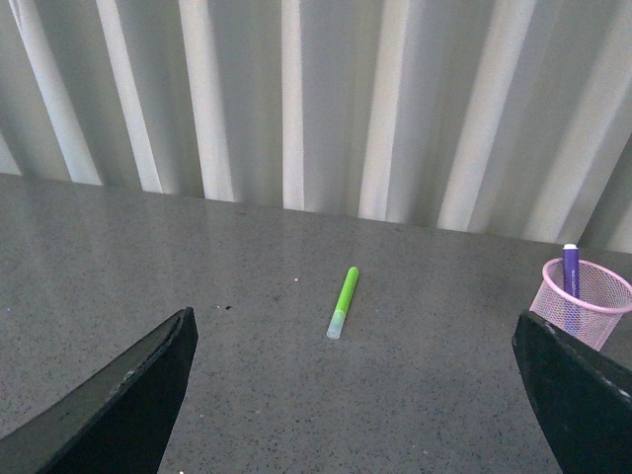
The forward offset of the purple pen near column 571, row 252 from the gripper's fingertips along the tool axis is 29.7 centimetres.
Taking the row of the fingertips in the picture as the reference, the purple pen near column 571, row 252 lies above it.
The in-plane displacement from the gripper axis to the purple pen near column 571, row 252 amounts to 27.8 centimetres right and 16.0 centimetres down.
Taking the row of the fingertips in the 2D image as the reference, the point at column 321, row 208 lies above it.
